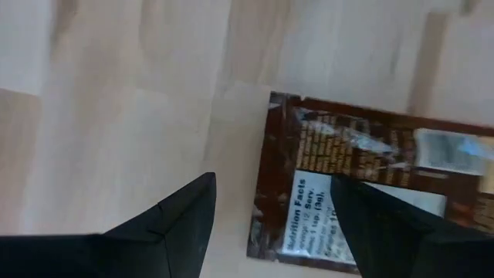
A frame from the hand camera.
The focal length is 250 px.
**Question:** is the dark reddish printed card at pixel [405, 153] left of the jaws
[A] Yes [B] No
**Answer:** [B] No

